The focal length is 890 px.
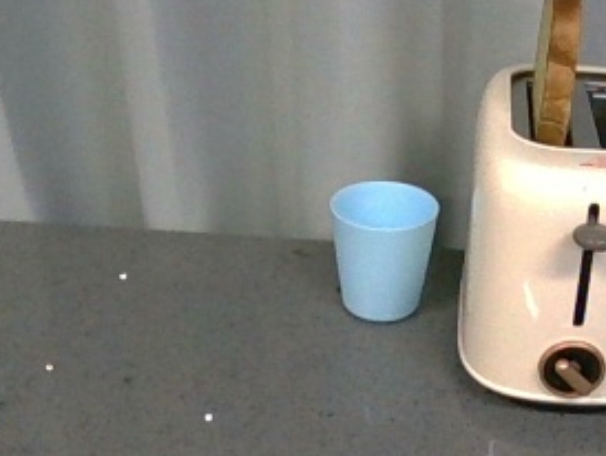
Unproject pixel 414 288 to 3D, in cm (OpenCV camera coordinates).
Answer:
(8.2, 4.4, 63.5)

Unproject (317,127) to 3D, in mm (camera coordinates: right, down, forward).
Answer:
(13, -78, 712)

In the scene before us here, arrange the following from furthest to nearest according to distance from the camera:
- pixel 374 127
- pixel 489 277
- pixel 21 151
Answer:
pixel 21 151 → pixel 374 127 → pixel 489 277

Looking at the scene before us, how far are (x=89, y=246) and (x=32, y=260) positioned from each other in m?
0.047

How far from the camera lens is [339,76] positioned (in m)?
0.676

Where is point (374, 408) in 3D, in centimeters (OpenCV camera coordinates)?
(4.6, 11.4, 54.9)

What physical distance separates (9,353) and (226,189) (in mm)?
238

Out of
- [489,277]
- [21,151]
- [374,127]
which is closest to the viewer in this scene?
[489,277]

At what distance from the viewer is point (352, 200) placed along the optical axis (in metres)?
0.656

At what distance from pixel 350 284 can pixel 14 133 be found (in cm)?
32.0

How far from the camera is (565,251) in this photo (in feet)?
1.572

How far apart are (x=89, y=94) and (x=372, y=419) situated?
15.35 inches

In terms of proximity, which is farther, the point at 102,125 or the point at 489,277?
the point at 102,125

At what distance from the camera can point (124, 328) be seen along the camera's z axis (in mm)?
643

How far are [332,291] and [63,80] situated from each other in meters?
0.289

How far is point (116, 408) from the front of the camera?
1.834 ft

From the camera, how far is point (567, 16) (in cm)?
52.4

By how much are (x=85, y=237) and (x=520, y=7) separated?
1.322 feet

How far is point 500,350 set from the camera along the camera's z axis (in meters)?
0.527

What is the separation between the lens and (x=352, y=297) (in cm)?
64.2

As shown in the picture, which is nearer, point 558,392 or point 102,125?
point 558,392

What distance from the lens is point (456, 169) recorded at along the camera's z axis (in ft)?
2.398

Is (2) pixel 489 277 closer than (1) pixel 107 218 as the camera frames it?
Yes
